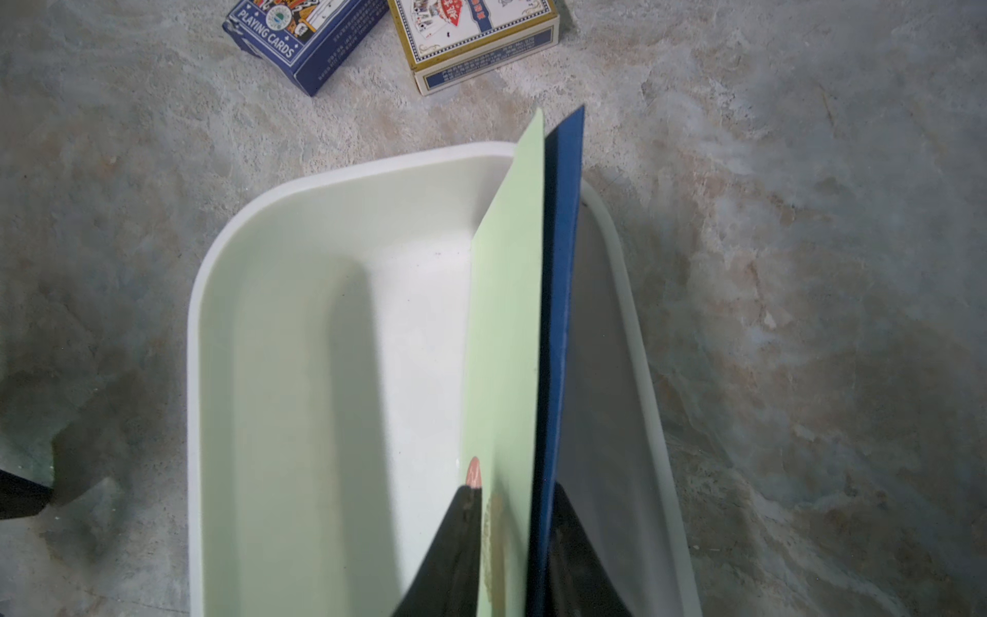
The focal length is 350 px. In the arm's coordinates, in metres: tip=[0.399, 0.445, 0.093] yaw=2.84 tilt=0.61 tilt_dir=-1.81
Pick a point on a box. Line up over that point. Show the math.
Box: at (460, 37)
Where the gripper would land: (505, 502)
Offset right in the picture: about -0.029 m
Offset up in the picture: about 0.204 m
Picture right, in the arm's axes = (cos(yaw), sin(yaw)) = (cos(2.84), sin(2.84)) = (-0.955, 0.297)
Picture up, in the arm's axes = (-sin(yaw), cos(yaw)) = (-0.297, -0.955)
Move = offset right * picture right + offset up * picture up = -0.029 * (-0.955, 0.297) + 0.204 * (-0.297, -0.955) = (-0.033, -0.203) m
New position = tip + move = (0.399, 0.445) + (-0.033, -0.203) = (0.366, 0.242) m
Length of the move = sqrt((-0.033)^2 + (-0.203)^2) = 0.206 m
Lined up before the move (within 0.02 m)? 0.206 >= 0.02, so no
